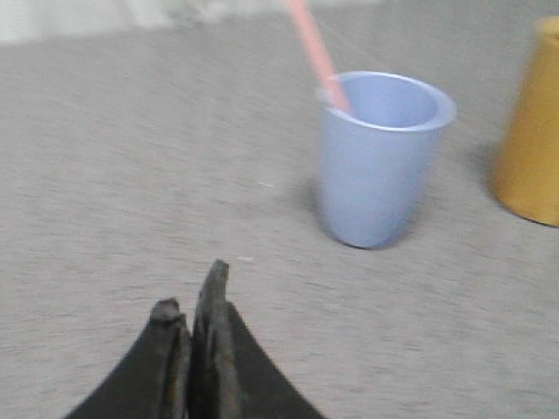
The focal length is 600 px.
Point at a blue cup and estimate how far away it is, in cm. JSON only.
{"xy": [379, 150], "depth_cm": 36.6}
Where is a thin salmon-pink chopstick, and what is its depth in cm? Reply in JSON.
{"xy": [317, 55], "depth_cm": 34.6}
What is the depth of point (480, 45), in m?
0.726
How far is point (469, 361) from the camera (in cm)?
35.3
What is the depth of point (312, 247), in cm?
43.1
